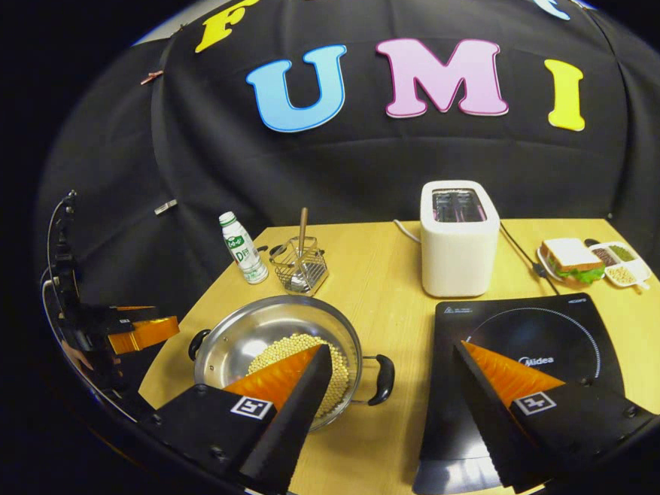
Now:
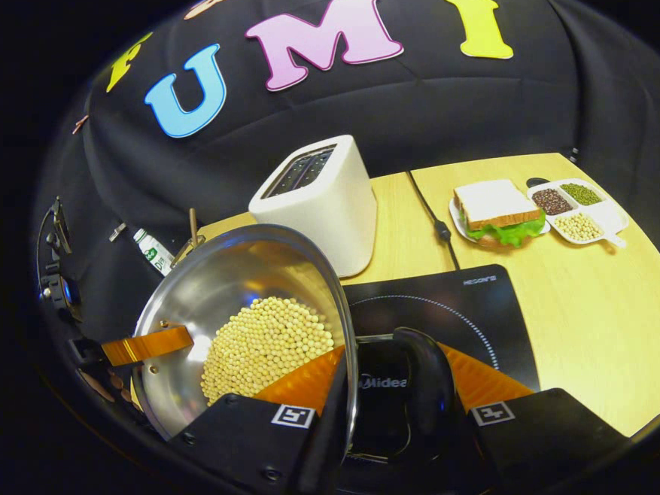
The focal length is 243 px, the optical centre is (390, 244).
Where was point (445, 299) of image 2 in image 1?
[561, 312]
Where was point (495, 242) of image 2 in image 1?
[575, 281]
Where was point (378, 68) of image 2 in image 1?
[483, 121]
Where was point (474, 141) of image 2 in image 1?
[539, 200]
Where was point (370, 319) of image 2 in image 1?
[518, 324]
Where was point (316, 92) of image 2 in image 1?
[427, 129]
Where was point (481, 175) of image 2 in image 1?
[552, 231]
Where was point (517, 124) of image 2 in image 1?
[572, 189]
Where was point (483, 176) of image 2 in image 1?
[554, 232]
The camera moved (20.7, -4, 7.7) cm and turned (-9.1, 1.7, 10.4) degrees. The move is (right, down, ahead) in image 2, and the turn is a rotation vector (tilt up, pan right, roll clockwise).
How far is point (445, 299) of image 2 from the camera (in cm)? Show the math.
Match in image 1: (561, 312)
Lens distortion: too large to triangulate
Depth by eye ≈ 22.8 cm
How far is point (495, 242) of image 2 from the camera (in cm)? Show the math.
Match in image 1: (575, 281)
Lens distortion: too large to triangulate
Depth by eye ≈ 29.7 cm
